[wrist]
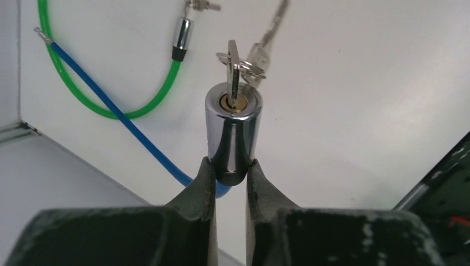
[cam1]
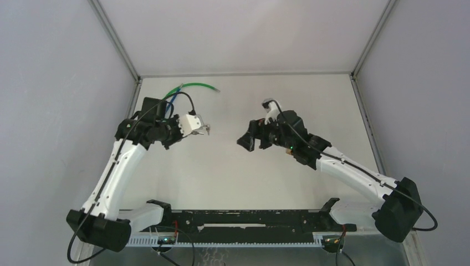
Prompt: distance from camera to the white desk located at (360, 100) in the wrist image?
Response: Roughly 299 mm.

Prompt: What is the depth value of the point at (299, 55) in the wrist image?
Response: Approximately 306 mm.

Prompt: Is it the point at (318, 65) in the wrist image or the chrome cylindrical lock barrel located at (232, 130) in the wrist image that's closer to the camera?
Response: The chrome cylindrical lock barrel located at (232, 130) in the wrist image is the nearer one.

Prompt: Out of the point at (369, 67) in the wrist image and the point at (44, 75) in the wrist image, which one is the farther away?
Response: The point at (44, 75) in the wrist image is the farther one.

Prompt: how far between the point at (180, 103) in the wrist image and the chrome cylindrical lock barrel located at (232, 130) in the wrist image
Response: It comes to 295 mm.

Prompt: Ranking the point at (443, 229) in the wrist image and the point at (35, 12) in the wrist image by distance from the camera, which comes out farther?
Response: I'd go with the point at (35, 12) in the wrist image.

